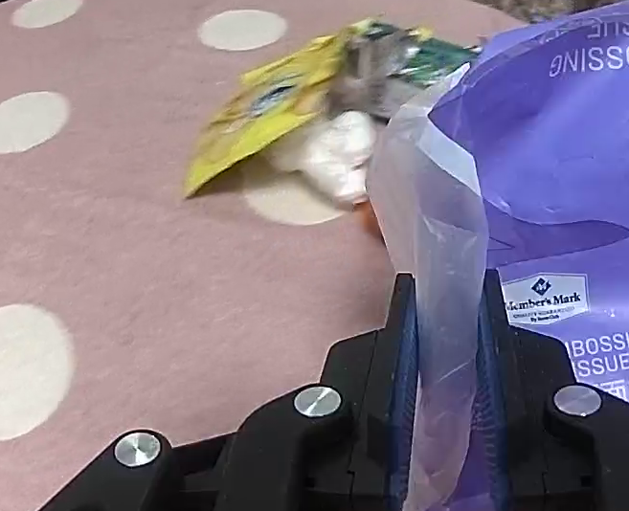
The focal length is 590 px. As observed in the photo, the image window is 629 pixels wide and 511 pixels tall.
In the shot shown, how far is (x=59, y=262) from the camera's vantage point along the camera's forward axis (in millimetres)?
280

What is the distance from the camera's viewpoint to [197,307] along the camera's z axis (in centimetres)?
26.6

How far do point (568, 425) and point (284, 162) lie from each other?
0.262m

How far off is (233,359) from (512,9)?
860mm

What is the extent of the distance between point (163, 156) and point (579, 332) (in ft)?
0.901

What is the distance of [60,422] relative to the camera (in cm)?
22.4

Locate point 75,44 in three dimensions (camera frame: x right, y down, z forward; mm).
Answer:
(-200, -155, 423)

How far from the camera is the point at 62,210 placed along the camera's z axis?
0.304 m

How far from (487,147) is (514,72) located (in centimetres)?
1.5

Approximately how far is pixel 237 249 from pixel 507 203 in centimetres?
19.3

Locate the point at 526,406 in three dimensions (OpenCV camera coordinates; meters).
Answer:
(0.028, 0.022, 0.076)

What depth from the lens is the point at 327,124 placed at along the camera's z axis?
315 millimetres

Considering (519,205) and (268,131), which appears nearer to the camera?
(519,205)

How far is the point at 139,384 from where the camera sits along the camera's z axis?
0.238 m

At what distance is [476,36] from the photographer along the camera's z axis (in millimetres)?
442

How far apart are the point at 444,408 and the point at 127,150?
0.281 m

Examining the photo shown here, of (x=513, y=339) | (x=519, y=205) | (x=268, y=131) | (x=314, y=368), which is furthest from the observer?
(x=268, y=131)

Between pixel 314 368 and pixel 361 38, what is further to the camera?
pixel 361 38

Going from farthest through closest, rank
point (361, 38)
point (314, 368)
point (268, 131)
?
1. point (361, 38)
2. point (268, 131)
3. point (314, 368)

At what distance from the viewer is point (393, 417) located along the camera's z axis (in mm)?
79

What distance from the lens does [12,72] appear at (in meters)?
0.397

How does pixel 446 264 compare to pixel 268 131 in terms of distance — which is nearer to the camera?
pixel 446 264

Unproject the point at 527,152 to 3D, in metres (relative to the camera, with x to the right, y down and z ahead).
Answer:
(0.042, -0.020, 0.108)
